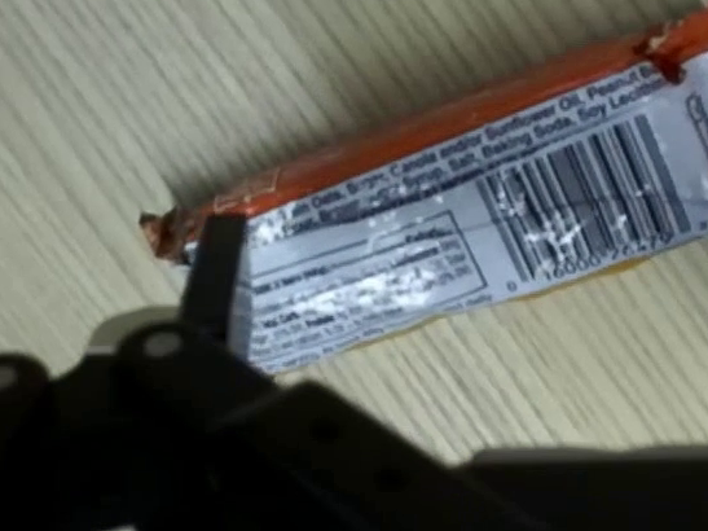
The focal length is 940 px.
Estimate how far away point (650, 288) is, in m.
0.198
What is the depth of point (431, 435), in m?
0.217
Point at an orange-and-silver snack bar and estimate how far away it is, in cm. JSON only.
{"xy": [466, 207], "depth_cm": 17.1}
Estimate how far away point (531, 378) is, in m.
0.209
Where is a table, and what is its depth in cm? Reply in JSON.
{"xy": [8, 7], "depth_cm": 20.4}
